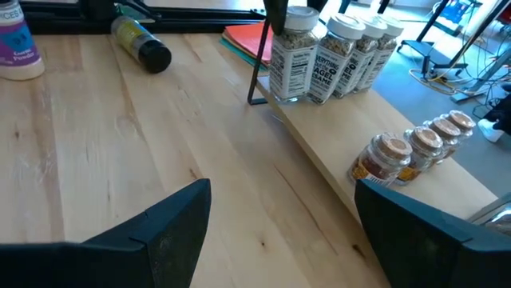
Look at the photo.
which is further from the gripper's fingertips, the white-capped jar near (346, 27) or the black cap near (155, 55)? give the object's name. Answer in JSON. Answer: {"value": "black cap"}
Is the black cap near (155, 55) to the right of the purple label near (18, 49) or to the left of it, in the image? Answer in JSON. Answer: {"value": "right"}
what vertical direction in the picture gets the gripper away from the purple label near (18, 49), down or up? Answer in JSON. Answer: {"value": "down"}
If the camera-carrying gripper advances 10 cm, do the fingertips travel past the point even with the purple label near (18, 49)? Answer in JSON. Answer: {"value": false}
